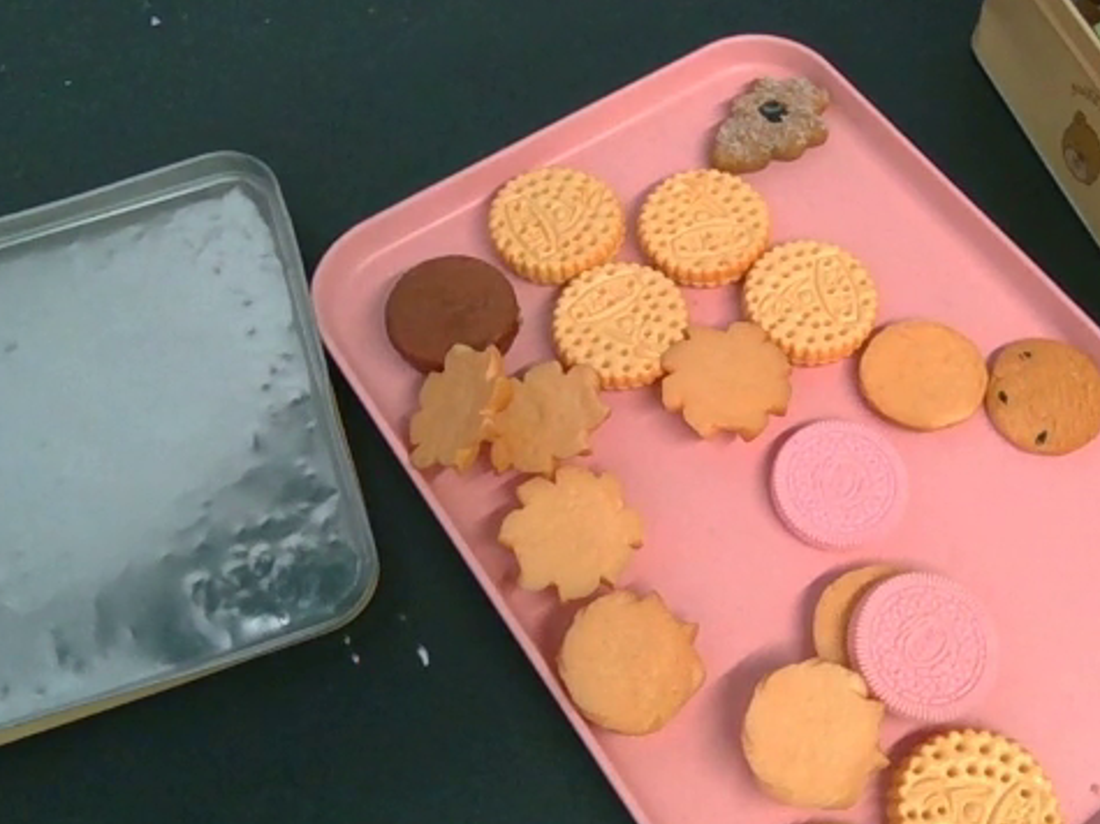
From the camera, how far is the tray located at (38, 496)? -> It's 12.6 in away.
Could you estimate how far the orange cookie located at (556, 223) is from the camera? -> The orange cookie located at (556, 223) sits about 14.1 in away.
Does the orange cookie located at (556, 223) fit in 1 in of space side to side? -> No.
